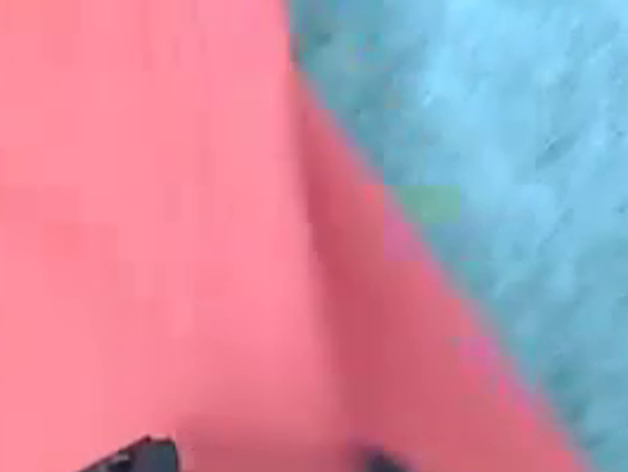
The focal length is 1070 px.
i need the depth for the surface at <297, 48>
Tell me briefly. The depth of the surface at <297, 48> is 17.0 centimetres.
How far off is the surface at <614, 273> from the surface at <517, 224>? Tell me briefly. The surface at <517, 224> and the surface at <614, 273> are 1.9 centimetres apart.
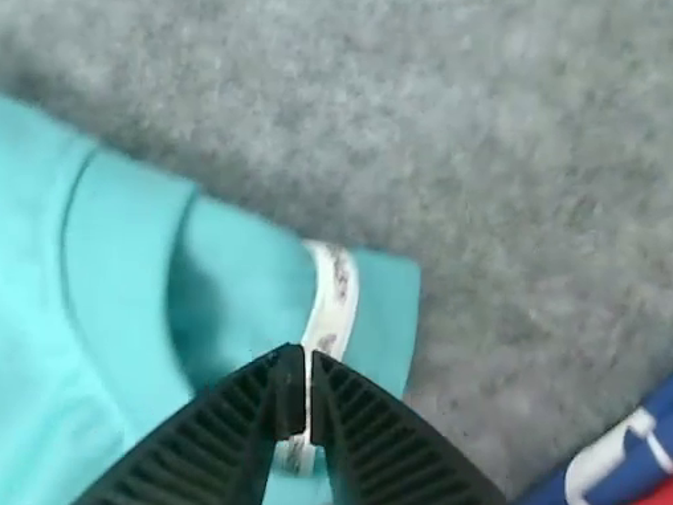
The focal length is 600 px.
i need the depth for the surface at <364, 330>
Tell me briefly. The depth of the surface at <364, 330> is 14.2 centimetres.
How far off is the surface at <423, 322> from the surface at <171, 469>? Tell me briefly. The surface at <171, 469> and the surface at <423, 322> are 8.3 centimetres apart.
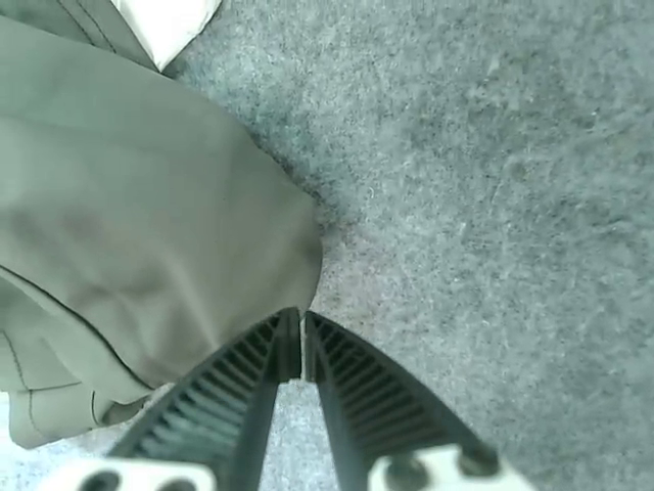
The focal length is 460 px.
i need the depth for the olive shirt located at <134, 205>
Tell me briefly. The depth of the olive shirt located at <134, 205> is 14.2 centimetres.
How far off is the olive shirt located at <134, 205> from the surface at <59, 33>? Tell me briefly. The surface at <59, 33> and the olive shirt located at <134, 205> are 8.6 centimetres apart.
